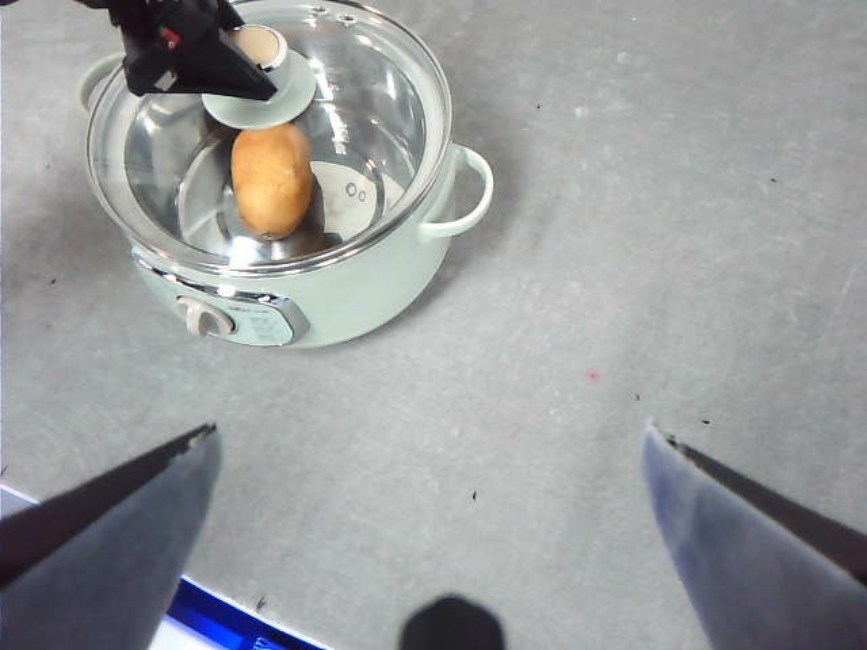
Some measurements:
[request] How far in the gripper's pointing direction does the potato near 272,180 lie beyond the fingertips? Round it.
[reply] 32 cm
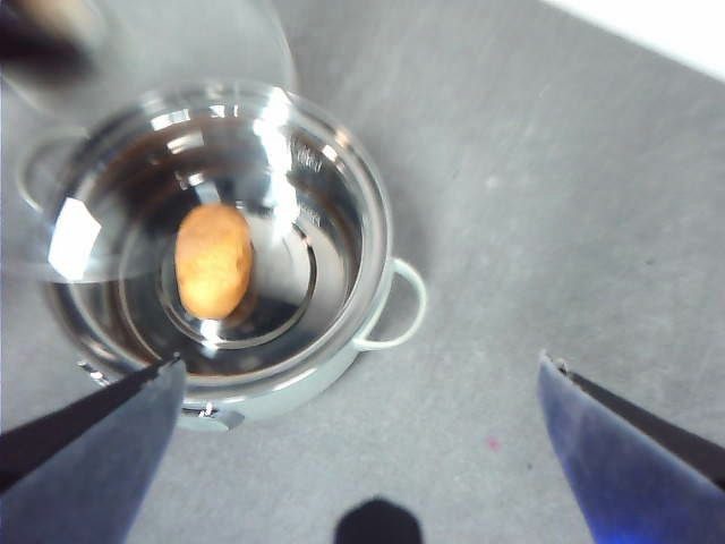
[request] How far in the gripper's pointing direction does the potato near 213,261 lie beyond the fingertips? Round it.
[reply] 24 cm
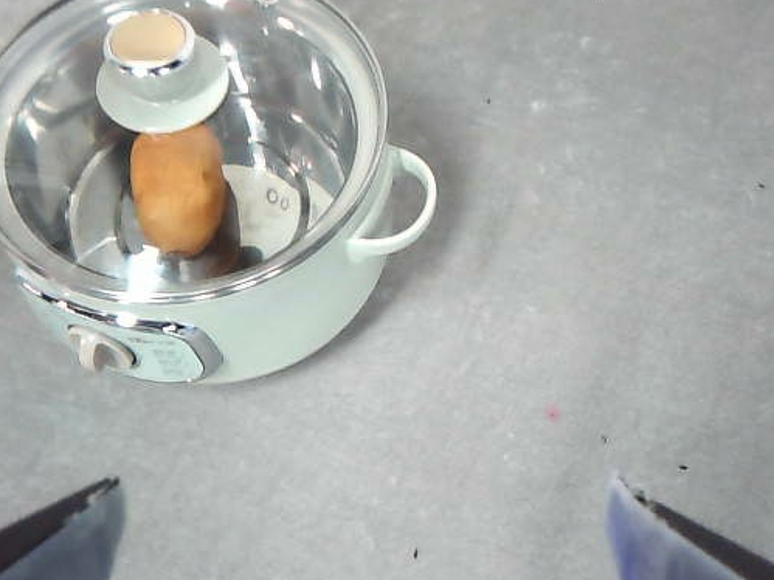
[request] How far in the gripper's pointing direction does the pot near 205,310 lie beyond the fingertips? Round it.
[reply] 24 cm
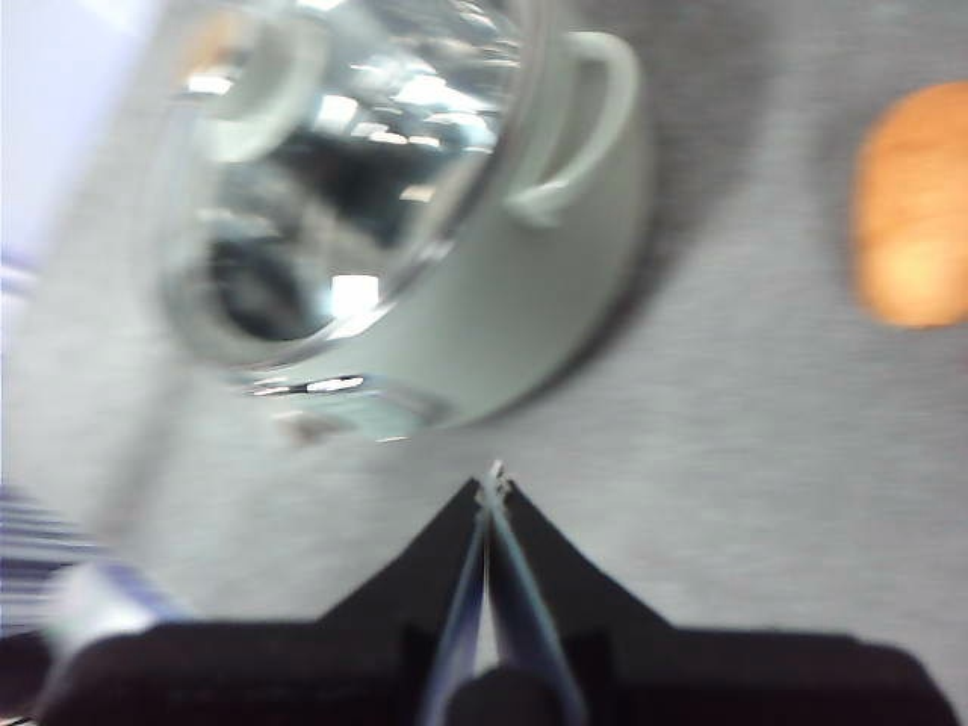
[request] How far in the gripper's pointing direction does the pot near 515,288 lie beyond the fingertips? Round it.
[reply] 16 cm
